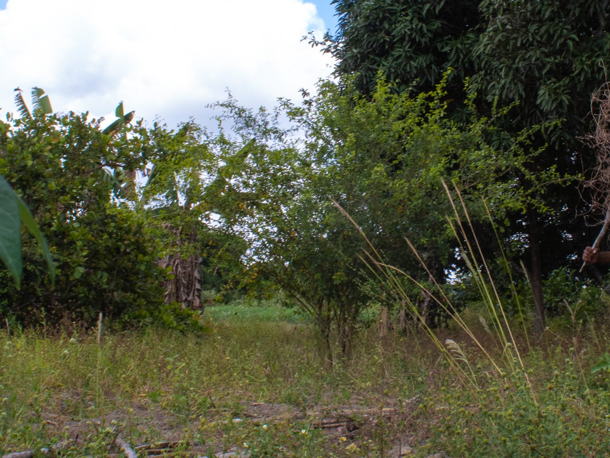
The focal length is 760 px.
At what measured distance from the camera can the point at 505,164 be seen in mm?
9434

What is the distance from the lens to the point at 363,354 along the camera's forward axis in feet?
24.1

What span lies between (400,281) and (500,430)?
4.04m

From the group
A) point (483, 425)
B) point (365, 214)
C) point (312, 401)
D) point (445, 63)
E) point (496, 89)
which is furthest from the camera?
point (445, 63)

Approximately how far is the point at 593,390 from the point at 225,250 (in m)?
4.54

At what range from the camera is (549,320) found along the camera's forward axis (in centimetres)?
1221

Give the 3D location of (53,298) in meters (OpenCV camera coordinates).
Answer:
(-3.20, 0.87, 10.12)

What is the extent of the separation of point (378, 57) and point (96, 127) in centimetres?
416

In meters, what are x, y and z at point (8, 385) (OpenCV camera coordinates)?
(-1.84, 0.96, 4.99)

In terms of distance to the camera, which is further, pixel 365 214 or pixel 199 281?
pixel 199 281

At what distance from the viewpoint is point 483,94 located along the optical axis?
11.0m

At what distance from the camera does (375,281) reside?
7.56 meters

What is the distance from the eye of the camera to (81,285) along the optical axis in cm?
1008

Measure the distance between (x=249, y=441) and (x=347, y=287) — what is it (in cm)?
411

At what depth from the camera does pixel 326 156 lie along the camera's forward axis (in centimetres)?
805

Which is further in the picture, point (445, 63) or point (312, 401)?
point (445, 63)

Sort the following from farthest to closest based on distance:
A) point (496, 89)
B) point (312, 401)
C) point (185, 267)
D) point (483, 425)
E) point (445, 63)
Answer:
point (185, 267) > point (445, 63) > point (496, 89) > point (312, 401) > point (483, 425)

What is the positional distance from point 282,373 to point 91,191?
15.3 feet

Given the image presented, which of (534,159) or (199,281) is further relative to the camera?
(199,281)

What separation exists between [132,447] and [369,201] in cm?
410

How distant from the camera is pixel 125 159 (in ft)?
34.6

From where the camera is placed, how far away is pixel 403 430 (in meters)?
4.31

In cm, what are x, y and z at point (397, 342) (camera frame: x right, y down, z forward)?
(99, 120, 817)
